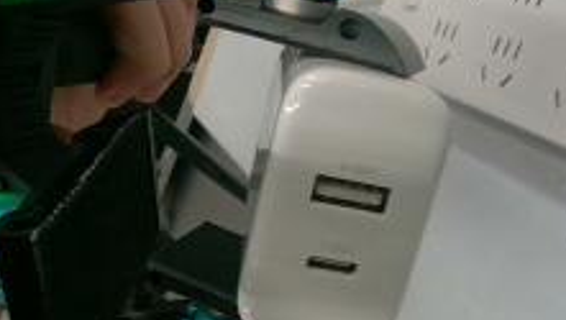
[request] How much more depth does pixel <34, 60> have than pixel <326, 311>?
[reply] ~4.3 centimetres
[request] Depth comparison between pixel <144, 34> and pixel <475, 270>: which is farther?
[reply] Pixel <475, 270>
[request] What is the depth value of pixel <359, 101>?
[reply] ~7.0 centimetres
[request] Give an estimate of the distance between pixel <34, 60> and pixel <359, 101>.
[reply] ~8.4 centimetres
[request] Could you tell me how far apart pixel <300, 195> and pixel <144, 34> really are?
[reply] ~10.6 centimetres
